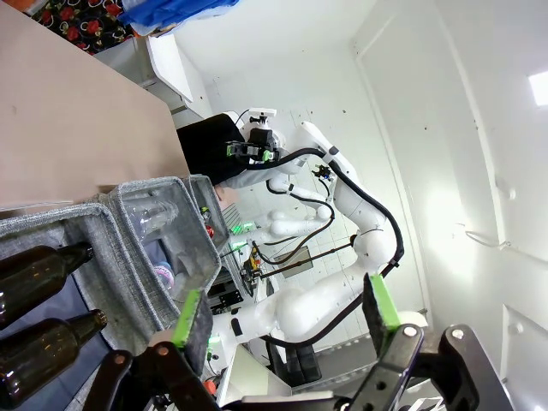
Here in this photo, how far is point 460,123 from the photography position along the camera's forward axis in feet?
8.208

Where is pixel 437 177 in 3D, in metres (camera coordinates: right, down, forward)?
(1.839, -0.367, 3.160)

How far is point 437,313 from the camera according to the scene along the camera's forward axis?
13.023 ft

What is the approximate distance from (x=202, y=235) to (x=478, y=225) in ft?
9.876

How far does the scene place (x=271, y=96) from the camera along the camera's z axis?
12.459ft

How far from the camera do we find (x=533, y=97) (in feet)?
5.154

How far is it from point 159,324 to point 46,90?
395mm

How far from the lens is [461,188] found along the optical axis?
2804 millimetres

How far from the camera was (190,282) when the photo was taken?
63.9cm

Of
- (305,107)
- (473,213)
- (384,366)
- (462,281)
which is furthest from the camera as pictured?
(305,107)

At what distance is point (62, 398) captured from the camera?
22.8 cm

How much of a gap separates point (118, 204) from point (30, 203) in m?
0.122

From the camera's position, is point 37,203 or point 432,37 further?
point 432,37

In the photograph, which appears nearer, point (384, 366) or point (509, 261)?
point (384, 366)

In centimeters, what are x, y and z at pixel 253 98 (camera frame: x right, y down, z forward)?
(-27.5, -143.0, 378.3)

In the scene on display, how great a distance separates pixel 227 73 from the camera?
11.856 feet

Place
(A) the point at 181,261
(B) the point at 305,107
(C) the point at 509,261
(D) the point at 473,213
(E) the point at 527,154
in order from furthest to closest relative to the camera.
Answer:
(B) the point at 305,107 → (D) the point at 473,213 → (C) the point at 509,261 → (E) the point at 527,154 → (A) the point at 181,261

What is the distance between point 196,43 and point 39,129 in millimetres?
2824

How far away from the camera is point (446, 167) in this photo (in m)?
2.939

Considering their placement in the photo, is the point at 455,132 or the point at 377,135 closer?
the point at 455,132

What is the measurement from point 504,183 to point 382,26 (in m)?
2.208

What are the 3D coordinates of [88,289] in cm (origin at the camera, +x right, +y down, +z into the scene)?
(-24.5, 10.5, 34.9)

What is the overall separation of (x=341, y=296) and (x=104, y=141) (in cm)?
72.3
